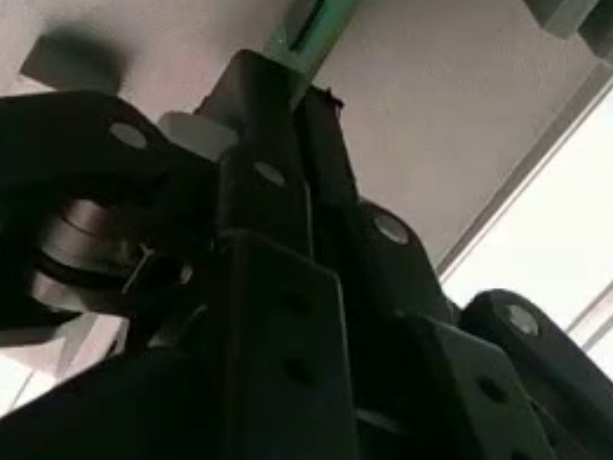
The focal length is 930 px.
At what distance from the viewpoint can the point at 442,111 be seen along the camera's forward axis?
171 mm

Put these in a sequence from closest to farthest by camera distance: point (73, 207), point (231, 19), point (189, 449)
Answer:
point (189, 449) → point (73, 207) → point (231, 19)

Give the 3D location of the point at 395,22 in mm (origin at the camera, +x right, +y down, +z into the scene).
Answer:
(15, -36, 160)

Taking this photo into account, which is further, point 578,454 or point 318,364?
point 578,454

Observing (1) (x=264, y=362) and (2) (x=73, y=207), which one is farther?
(2) (x=73, y=207)

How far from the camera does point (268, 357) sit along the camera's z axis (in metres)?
0.086

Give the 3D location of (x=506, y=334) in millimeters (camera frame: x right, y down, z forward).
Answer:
(25, 13, 124)

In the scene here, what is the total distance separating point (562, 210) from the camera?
0.627 feet

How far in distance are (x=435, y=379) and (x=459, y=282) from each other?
4.08 inches

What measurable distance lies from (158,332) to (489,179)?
0.298 ft

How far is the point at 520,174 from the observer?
18.4cm

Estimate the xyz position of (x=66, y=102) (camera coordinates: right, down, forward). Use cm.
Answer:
(-3.0, -1.6, 11.5)

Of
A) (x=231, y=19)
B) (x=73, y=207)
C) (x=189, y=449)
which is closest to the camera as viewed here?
(x=189, y=449)

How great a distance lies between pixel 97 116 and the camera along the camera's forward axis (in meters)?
0.117

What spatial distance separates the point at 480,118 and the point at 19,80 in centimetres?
8.3

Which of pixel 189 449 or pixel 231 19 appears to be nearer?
pixel 189 449

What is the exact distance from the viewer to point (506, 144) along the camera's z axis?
0.176m

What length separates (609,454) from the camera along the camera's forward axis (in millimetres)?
113

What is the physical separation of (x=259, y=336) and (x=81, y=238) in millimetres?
33

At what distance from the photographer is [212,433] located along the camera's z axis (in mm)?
77

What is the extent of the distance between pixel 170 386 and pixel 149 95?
9.1 cm

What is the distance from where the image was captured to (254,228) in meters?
0.109
